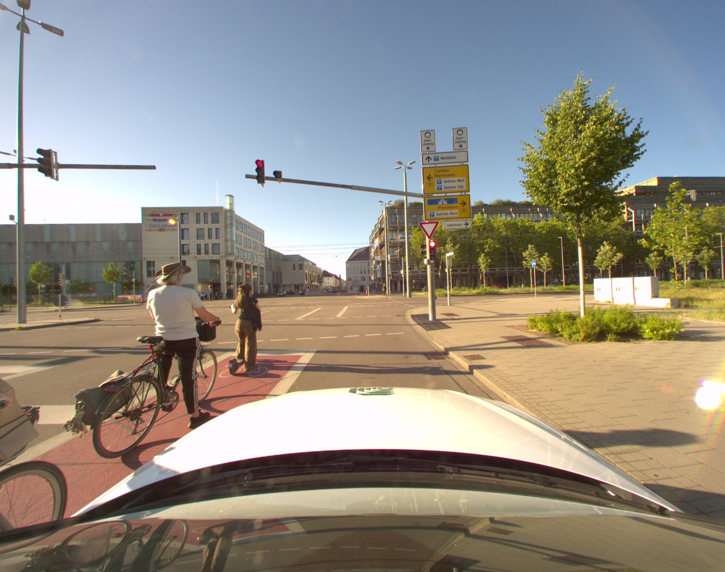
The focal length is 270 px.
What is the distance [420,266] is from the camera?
2460 inches

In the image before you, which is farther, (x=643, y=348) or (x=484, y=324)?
(x=484, y=324)

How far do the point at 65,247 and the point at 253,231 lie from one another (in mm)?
39007

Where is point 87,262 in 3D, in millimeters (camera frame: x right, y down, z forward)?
(-61371, -4840, 59339)

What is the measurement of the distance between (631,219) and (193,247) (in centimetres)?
10724

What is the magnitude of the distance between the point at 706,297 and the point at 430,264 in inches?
2065

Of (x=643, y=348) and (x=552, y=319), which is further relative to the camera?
(x=552, y=319)

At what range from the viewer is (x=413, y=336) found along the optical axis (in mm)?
7915

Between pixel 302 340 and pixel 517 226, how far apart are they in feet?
199

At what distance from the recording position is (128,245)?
60.1 metres

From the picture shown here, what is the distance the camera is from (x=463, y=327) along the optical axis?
879 cm

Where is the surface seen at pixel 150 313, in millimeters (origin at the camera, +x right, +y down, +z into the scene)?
(-2346, 312, 2925)

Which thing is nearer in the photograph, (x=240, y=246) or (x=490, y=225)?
(x=490, y=225)

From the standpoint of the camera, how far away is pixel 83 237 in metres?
59.5

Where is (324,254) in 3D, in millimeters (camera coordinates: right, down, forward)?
(-5327, -3748, 33932)

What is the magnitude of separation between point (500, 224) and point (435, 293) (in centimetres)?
3393

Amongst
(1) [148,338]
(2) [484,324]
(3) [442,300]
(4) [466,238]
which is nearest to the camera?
(1) [148,338]

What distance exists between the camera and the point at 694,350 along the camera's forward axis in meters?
4.96

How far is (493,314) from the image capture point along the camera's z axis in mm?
11949

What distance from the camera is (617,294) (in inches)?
589

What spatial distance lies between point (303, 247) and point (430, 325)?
27.2 meters

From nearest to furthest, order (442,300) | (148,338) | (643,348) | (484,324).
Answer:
1. (148,338)
2. (643,348)
3. (484,324)
4. (442,300)

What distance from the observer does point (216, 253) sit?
61.6 meters
